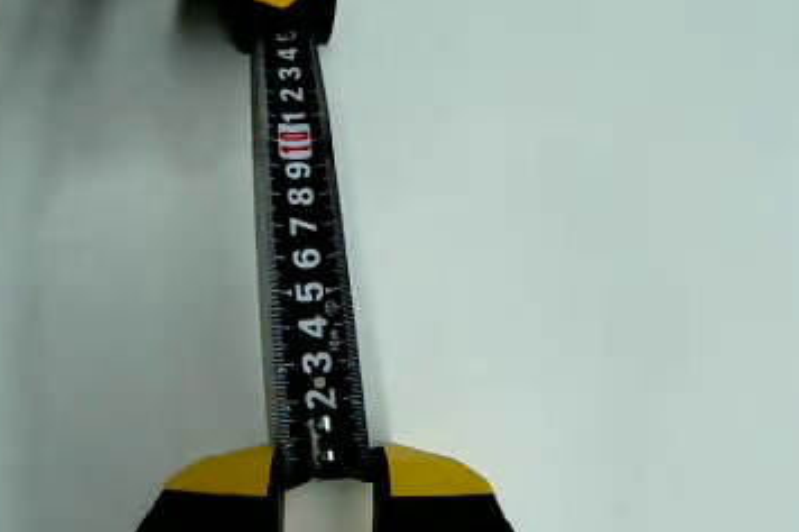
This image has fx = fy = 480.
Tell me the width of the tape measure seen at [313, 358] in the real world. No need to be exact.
Approximately 22 millimetres.
